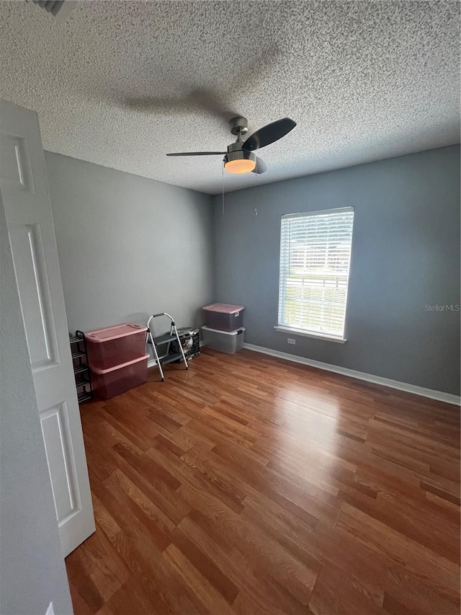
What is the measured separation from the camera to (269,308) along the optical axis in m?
3.63

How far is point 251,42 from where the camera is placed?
1134 mm

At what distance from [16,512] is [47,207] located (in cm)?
112

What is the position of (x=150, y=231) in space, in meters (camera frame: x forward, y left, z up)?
(3.18, 1.10, 1.03)

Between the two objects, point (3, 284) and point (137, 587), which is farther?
point (137, 587)

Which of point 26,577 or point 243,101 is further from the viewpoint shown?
point 243,101

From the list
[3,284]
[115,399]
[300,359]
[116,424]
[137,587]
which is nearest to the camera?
[3,284]

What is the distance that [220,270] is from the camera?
13.6 feet

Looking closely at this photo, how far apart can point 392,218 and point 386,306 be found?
38.0 inches

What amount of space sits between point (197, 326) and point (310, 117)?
311cm

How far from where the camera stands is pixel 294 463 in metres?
1.73

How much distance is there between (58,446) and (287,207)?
336cm

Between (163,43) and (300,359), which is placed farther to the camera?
(300,359)

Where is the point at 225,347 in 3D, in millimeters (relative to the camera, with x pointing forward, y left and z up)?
(3785, 88, -644)

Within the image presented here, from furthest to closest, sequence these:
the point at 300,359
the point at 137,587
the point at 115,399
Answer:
the point at 300,359 → the point at 115,399 → the point at 137,587

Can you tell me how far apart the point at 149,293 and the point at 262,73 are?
2.62 m

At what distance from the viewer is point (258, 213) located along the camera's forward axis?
11.5ft

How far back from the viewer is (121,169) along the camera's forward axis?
8.98 feet

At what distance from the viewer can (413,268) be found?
2.48m

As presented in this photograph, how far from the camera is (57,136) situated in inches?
77.5

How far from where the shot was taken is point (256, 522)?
52.8 inches

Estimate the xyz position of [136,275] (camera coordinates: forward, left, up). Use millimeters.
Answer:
(3104, 1252, 422)

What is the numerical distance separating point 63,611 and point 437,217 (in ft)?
12.0
